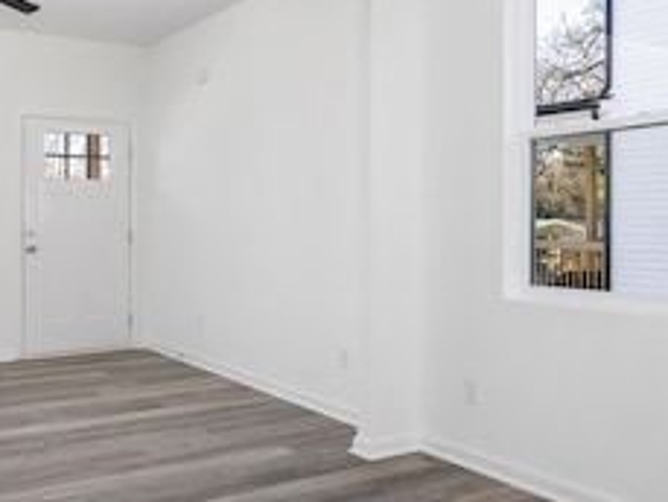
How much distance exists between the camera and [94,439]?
4.46m

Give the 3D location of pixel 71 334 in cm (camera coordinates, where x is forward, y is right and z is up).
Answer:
(725, -231, -73)

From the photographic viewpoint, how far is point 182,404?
529cm

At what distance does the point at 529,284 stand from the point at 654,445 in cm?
95

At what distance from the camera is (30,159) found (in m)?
7.05

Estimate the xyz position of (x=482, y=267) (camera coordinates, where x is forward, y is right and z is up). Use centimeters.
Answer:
(387, 71, -7)

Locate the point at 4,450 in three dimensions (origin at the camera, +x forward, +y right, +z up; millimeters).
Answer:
(4255, -1700, -1030)

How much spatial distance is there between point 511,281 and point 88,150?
4837mm

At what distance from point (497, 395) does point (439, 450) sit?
1.73 feet

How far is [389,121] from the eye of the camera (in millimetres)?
4122

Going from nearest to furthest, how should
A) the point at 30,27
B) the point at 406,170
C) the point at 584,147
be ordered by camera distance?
the point at 584,147 < the point at 406,170 < the point at 30,27

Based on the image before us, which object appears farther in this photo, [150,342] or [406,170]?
[150,342]

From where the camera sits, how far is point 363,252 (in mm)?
4182

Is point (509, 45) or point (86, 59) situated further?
point (86, 59)

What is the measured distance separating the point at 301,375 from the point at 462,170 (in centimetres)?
201

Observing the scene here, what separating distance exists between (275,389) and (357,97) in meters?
2.21

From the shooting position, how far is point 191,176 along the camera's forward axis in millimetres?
6766

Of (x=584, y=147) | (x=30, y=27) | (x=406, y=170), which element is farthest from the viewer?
(x=30, y=27)

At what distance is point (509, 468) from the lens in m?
3.71

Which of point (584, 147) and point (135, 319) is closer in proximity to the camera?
point (584, 147)

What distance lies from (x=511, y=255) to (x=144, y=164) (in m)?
4.64

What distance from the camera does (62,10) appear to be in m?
6.16

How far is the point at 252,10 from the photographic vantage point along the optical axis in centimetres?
584
